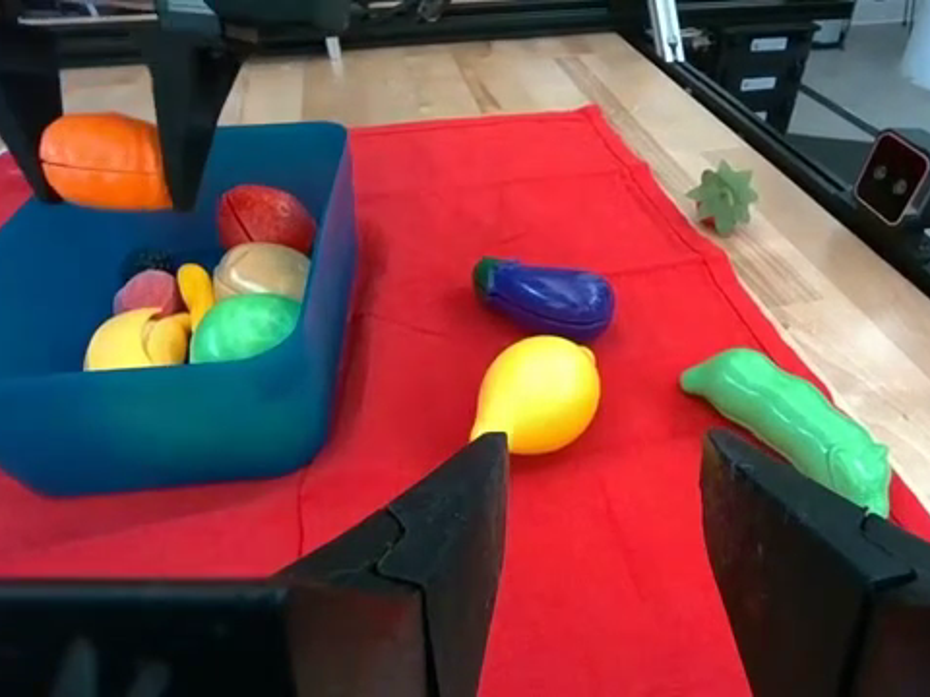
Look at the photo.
To get my fingers lined up with the orange fruit at [103, 159], which way and how far do I move sideways in cm? Round it. -> Best guess: 19 cm left.
Is the lemon at [539, 393] positioned to the left or right of the gripper in this frame? -> Left for the lemon at [539, 393].
The tupperware at [216, 419]: still ahead of the fingertips after they advance 16 cm in the direction they face? (Y/N) -> N
Ignoring left-right and up-down, how far ahead of the fingers along the approach axis is the lemon at [539, 393] in cm? Round it. -> It's 11 cm.
Operator check: the tupperware at [216, 419] left or right of TCP? -> The tupperware at [216, 419]? left.
